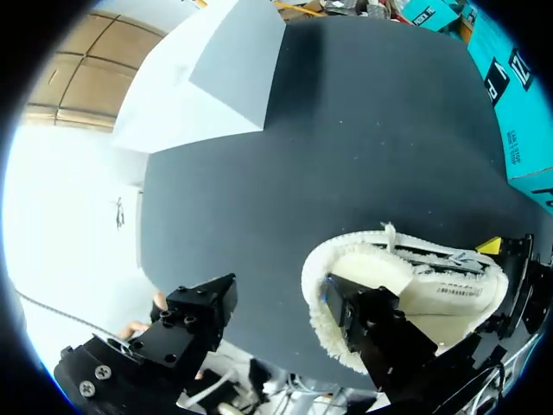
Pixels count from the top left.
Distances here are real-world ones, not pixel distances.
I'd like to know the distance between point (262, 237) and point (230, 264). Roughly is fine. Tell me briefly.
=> Just about 8 cm.
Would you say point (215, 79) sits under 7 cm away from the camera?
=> no
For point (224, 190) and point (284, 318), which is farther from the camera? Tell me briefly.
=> Point (224, 190) is the farther one.
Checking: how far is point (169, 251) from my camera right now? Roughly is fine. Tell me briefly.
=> Roughly 35 cm.
